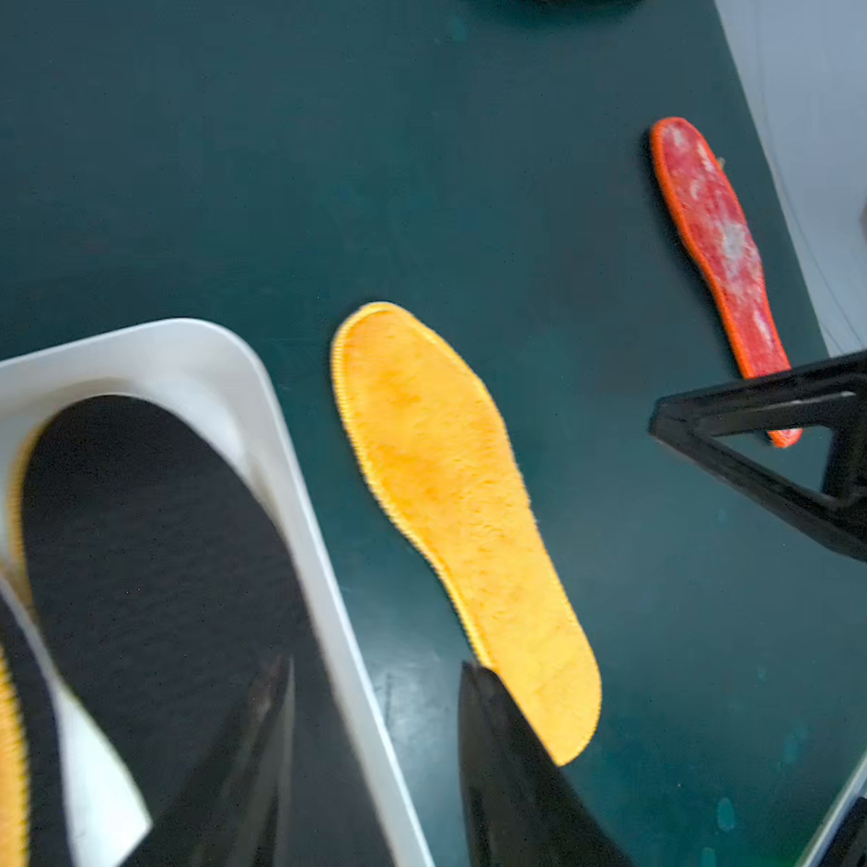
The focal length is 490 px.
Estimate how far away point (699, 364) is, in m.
0.33
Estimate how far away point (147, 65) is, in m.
0.20
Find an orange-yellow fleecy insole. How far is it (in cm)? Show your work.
Position in the image: (423, 423)
Opposite edges: (360, 309), (588, 740)
Apparent size = sqrt((588 - 360)^2 + (740 - 309)^2) = 488 px
Real size: about 23.8 cm
Distance = focal length * real size / apparent size = 490 * 23.8 / 488 = 23.9 cm
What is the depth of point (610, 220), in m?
0.30
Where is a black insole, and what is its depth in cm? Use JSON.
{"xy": [158, 561], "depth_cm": 16.2}
